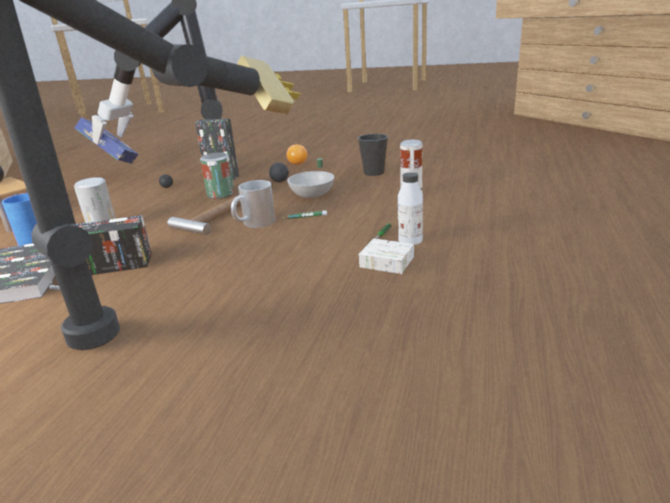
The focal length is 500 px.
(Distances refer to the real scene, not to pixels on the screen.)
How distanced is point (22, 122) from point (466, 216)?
85.0 cm

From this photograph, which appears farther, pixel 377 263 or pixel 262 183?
pixel 262 183

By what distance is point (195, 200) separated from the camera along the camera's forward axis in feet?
4.418

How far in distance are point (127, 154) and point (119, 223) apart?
63.6 cm

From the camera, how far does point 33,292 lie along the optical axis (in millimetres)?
912

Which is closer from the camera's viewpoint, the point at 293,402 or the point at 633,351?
the point at 293,402

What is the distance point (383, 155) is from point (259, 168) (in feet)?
1.359

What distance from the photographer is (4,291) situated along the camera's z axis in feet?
2.954

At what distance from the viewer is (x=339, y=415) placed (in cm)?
60.0

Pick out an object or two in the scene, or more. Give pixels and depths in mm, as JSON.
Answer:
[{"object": "bowl", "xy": [311, 180], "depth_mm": 1360}, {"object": "ball", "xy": [278, 172], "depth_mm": 1404}, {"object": "bottle", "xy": [410, 210], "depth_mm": 977}, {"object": "box", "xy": [108, 142], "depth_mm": 1509}]

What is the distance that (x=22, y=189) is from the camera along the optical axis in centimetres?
122.1

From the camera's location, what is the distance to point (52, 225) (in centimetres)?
68.3

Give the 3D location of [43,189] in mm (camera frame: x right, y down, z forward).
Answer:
(-386, -83, 663)

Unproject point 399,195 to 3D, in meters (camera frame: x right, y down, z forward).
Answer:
(0.127, -0.109, 0.981)

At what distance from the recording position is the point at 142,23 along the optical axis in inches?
98.75

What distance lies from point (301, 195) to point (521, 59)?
119.1 cm

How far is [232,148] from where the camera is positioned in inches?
57.89

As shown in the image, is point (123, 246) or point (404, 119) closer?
point (123, 246)
